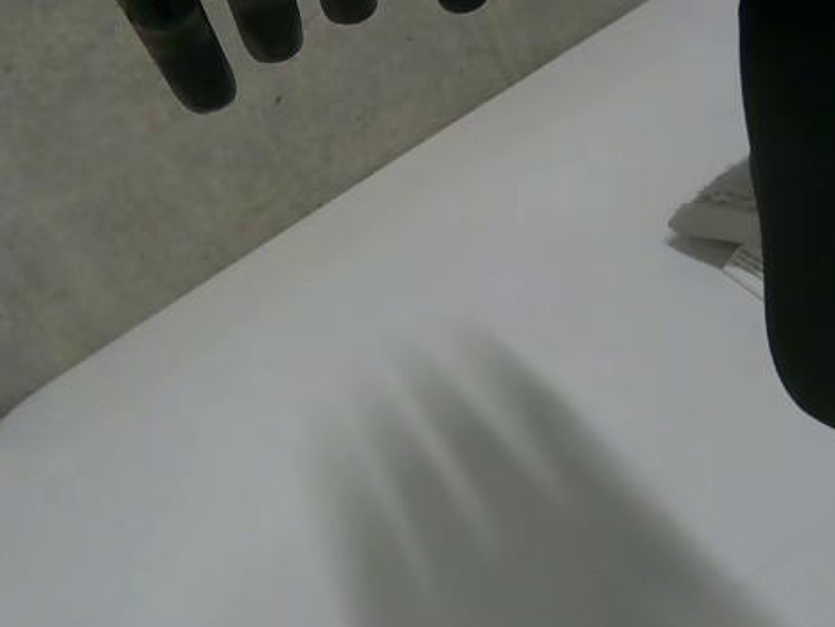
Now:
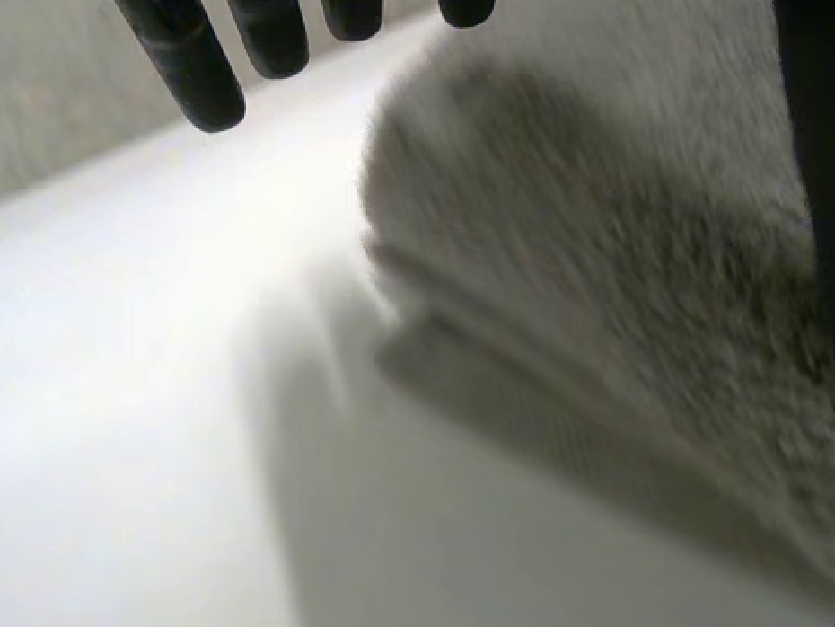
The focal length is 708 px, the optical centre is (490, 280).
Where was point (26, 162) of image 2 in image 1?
[218, 245]
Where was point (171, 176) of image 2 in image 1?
[373, 238]
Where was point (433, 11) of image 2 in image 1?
[563, 55]
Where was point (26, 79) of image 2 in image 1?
[216, 169]
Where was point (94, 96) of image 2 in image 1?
[273, 175]
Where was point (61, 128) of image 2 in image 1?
[247, 209]
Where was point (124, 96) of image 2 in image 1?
[299, 171]
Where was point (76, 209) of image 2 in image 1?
[287, 280]
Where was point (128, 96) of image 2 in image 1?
[302, 171]
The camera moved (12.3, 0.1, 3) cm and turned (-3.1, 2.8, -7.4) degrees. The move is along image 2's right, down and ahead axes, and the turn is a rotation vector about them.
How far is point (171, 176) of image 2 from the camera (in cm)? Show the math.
Match in image 1: (373, 238)
Lens distortion: small
Without the rotation = (373, 238) rotated by (3.1, -2.8, 7.4) degrees = (346, 182)
Disparity in x = 346 - 171 = 175 px
Pixels from centre = 346 - 490 = -144 px
Depth = (focal length * move right - pixels from centre * move ahead) / disparity = (708 * 12.3 - (-144) * 3) / 175 = (8708.4 - (-432)) / 175 = 9140.4 / 175 = 52.2 cm
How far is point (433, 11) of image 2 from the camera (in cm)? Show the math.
Match in image 1: (563, 55)
Lens distortion: small
Without the rotation = (563, 55) rotated by (3.1, -2.8, 7.4) degrees = (560, 23)
Disparity in x = 560 - 433 = 127 px
Pixels from centre = 560 - 490 = 70 px
Depth = (focal length * move right - pixels from centre * move ahead) / disparity = (708 * 12.3 - 70 * 3) / 127 = (8708.4 - 210) / 127 = 8498.4 / 127 = 66.9 cm
